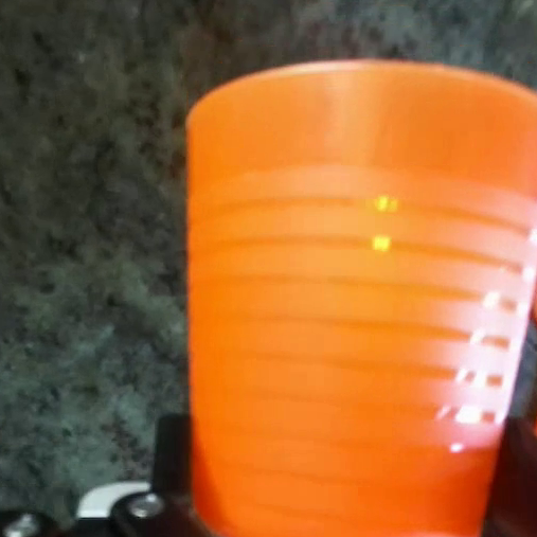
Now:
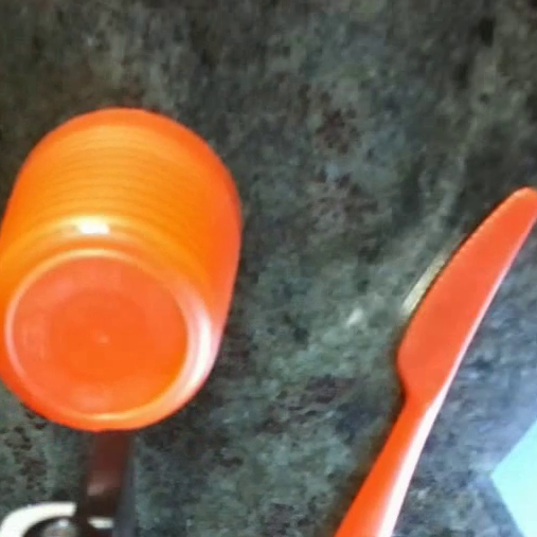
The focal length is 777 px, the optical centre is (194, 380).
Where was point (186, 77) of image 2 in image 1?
[204, 64]
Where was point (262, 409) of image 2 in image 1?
hidden
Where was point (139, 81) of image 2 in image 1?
[150, 85]
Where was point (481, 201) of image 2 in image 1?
out of view
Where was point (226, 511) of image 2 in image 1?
hidden
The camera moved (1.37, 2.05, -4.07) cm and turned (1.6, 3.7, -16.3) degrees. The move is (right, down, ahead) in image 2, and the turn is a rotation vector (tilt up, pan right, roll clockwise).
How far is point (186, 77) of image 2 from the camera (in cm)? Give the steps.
Match in image 1: (204, 64)
Lens distortion: small
With the camera's turn undone = (204, 64) rotated by (-1.6, -3.7, 16.3) degrees = (239, 98)
Shift in x = 239 − 186 = 53 px
Pixels from centre = 239 − 194 = 45 px
Depth = (focal length × move right − pixels from centre × move ahead) ÷ shift = (777 × 1.37 − 45 × (-4.07)) ÷ 53 = (1064.49 − (-183.15)) ÷ 53 = 1247.64 ÷ 53 = 23.5 cm
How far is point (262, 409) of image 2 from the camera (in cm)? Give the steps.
Match in image 1: hidden, so can't triangulate
Estimated depth ≈ 29.2 cm
